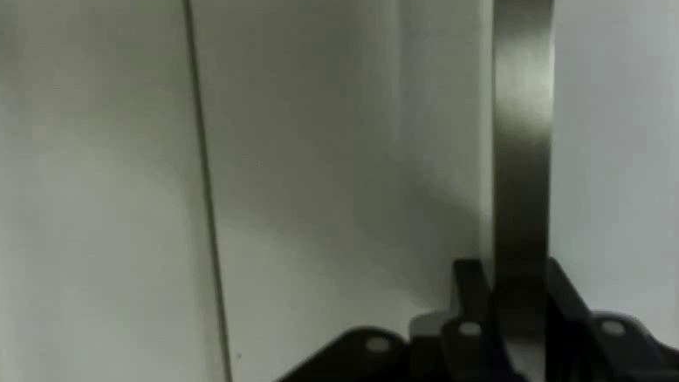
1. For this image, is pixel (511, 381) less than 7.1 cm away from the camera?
no
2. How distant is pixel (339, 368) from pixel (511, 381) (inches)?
1.2 in
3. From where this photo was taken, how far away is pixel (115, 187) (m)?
0.199 m
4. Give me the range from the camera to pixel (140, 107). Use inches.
7.6 in
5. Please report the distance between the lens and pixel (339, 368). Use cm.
11.1 cm
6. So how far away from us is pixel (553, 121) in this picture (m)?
0.158 m
